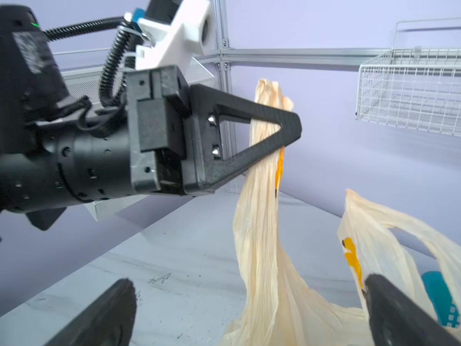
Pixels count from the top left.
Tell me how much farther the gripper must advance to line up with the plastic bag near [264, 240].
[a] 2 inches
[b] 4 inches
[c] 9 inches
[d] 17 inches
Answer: [a] 2 inches
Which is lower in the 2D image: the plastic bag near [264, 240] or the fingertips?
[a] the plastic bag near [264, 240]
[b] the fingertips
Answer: [b] the fingertips
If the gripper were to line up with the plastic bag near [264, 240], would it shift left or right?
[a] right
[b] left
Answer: [a] right
